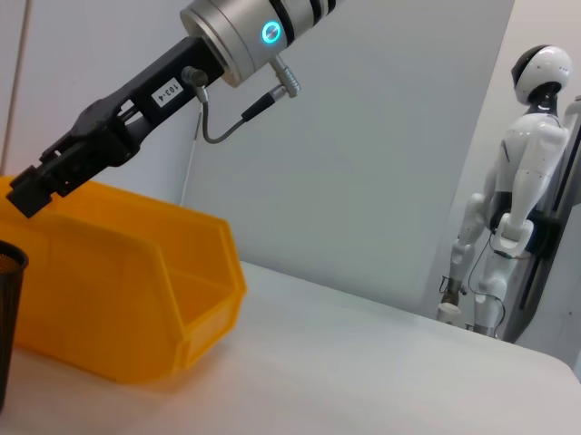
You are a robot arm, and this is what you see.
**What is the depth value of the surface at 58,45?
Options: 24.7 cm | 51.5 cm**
51.5 cm

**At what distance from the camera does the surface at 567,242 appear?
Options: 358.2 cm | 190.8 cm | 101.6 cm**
190.8 cm

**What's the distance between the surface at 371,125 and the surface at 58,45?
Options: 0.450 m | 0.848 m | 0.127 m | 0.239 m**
0.450 m

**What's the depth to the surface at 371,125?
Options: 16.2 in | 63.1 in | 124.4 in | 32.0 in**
32.0 in

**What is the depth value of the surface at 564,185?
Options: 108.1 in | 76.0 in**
76.0 in

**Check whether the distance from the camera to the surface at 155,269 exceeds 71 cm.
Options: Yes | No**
No

